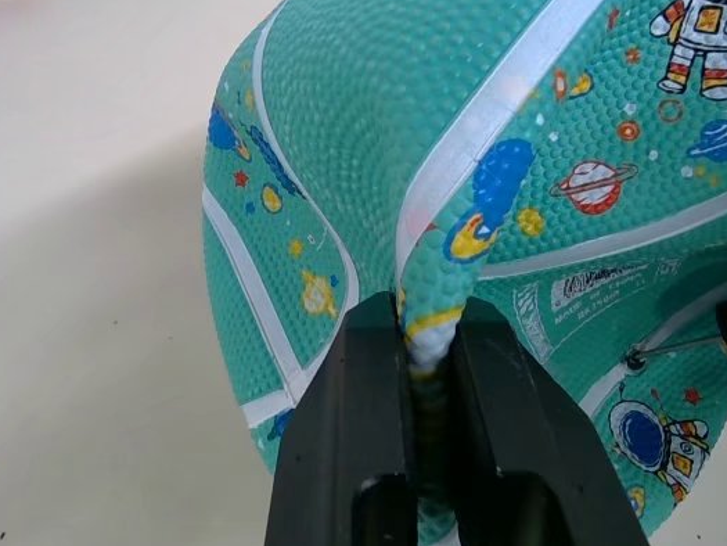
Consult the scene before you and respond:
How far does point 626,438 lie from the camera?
0.144m

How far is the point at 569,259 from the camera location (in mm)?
114

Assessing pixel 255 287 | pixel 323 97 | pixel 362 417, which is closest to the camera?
pixel 362 417

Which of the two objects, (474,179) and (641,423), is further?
(641,423)

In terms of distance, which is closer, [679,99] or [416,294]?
[416,294]

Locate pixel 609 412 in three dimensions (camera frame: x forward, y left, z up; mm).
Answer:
(145, -66, -37)

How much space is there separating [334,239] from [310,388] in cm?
4.9

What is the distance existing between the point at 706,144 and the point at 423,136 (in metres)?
0.074

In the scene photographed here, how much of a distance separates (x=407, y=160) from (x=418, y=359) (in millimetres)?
28

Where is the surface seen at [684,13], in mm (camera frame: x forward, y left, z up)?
(105, -64, 52)

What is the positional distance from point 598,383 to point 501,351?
91mm

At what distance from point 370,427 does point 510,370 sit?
1.9 cm

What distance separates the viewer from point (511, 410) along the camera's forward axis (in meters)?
0.063

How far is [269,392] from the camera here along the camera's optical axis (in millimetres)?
134

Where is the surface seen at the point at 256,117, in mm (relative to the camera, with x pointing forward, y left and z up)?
(120, 24, 35)

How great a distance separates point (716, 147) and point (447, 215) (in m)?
0.078

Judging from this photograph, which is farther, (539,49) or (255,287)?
(255,287)

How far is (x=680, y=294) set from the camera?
0.471 feet

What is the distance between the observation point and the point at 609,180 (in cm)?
11.1

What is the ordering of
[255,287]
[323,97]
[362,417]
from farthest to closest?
[255,287] → [323,97] → [362,417]

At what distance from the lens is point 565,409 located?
0.065m

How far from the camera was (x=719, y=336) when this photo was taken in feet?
0.456

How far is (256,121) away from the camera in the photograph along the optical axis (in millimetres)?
121
